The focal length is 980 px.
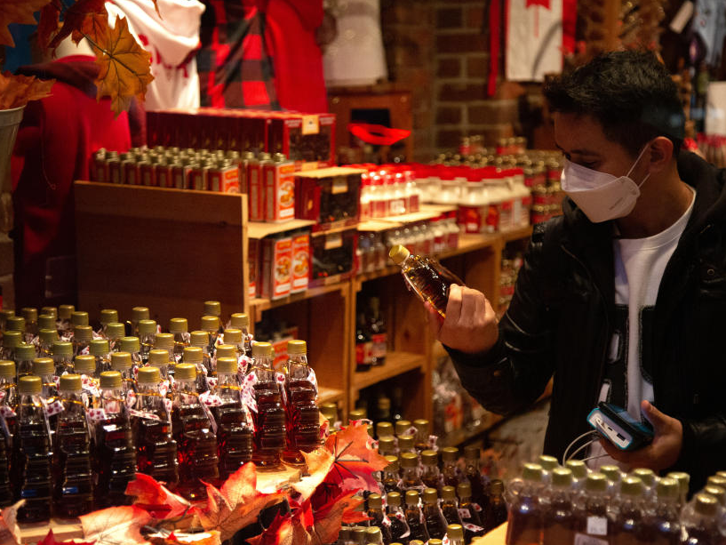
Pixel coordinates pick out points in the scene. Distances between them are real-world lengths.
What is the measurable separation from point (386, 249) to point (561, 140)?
1466mm

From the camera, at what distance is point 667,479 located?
4.15 ft

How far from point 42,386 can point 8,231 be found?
5.79 feet

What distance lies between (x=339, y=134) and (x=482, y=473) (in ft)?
8.93

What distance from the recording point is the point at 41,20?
167cm

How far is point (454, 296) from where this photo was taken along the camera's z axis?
2.11 meters

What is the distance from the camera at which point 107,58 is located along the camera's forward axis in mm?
1736

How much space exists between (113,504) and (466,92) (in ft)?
14.4

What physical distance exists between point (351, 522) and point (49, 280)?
58.1 inches

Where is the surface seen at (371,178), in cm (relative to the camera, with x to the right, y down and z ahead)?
(3, -35, 361)

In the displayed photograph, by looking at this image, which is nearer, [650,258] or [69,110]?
[650,258]

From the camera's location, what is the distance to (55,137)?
2.87m

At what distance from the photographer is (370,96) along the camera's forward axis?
5.07 meters

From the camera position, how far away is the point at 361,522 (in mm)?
2098

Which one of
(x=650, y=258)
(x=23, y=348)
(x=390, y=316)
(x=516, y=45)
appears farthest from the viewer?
(x=516, y=45)

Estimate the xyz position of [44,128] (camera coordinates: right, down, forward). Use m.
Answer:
(-0.93, -0.42, 2.86)

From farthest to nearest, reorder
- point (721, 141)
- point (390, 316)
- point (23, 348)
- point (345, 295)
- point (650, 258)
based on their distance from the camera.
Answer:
point (721, 141) > point (390, 316) > point (345, 295) > point (650, 258) > point (23, 348)

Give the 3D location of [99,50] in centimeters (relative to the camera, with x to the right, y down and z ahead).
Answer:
(-46, -39, 172)

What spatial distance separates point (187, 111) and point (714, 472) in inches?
79.2

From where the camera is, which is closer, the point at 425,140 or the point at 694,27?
the point at 425,140

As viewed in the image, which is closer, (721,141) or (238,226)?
(238,226)

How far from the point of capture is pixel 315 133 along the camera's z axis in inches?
127

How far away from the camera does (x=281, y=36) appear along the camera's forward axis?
4.33 m
